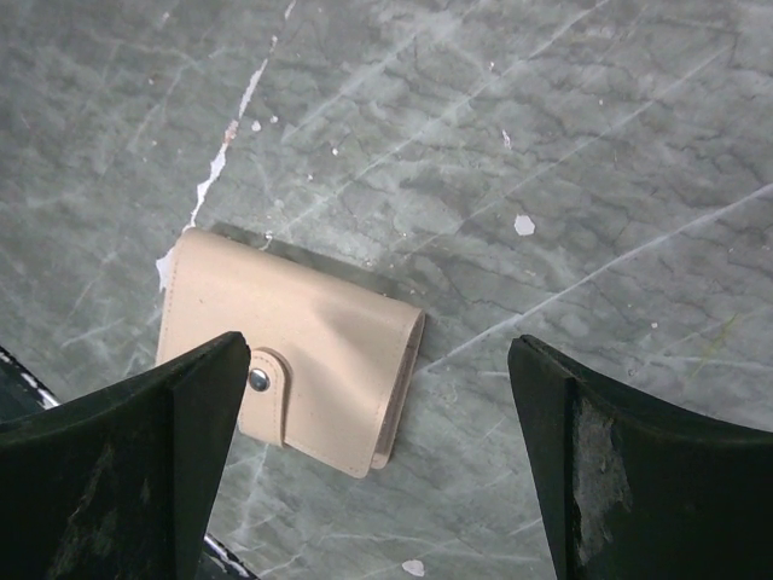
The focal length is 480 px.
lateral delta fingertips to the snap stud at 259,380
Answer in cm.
left: 5.1 centimetres
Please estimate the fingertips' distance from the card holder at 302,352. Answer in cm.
4.6 centimetres
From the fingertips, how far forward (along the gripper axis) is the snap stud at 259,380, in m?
0.008 metres
